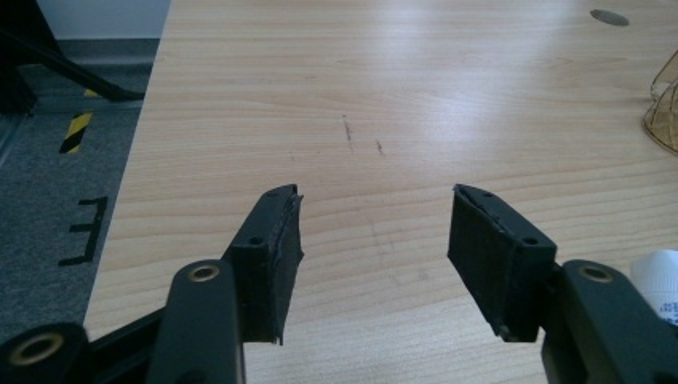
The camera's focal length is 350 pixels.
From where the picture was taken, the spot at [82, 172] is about 1106 millimeters away.
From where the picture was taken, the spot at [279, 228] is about 83 millimeters away.
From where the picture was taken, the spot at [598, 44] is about 400 millimeters away.
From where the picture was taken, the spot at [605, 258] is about 206 millimeters away.
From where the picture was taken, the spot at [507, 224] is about 79 millimeters away.
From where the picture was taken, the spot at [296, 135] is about 253 millimeters away.
